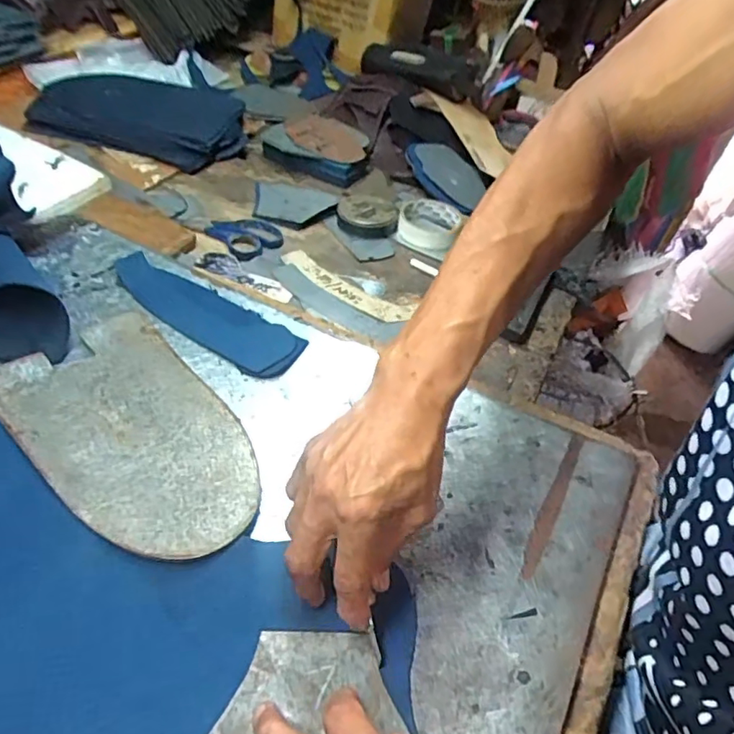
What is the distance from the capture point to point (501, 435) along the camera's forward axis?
0.474 m

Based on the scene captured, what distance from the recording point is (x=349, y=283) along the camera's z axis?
2.126 ft

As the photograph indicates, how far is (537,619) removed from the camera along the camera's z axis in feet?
1.213

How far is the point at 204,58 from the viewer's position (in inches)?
40.31

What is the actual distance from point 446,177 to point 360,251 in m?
0.257

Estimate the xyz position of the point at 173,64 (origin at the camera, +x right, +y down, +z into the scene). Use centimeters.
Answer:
(-34.4, -53.9, 100.2)

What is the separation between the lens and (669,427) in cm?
184.1

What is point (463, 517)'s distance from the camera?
0.423m

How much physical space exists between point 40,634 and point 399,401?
261 millimetres

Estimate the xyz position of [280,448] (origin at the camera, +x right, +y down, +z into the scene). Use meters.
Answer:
(-0.070, 0.066, 0.455)

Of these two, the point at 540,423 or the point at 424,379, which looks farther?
the point at 540,423

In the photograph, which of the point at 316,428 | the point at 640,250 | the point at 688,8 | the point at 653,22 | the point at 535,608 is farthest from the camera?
the point at 640,250

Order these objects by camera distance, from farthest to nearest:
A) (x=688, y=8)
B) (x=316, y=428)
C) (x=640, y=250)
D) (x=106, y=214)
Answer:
(x=640, y=250)
(x=106, y=214)
(x=316, y=428)
(x=688, y=8)

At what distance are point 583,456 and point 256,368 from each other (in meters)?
0.291

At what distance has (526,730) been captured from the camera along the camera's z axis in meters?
0.326

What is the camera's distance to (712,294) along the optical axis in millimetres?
1879

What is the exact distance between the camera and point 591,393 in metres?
0.889

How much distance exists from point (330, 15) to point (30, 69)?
20.33 inches

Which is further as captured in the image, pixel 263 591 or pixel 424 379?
pixel 263 591

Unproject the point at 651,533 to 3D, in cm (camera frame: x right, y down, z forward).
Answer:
(21.3, 12.5, 42.0)

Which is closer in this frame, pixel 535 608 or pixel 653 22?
pixel 653 22

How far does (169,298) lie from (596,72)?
423mm

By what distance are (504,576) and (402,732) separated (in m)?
0.120
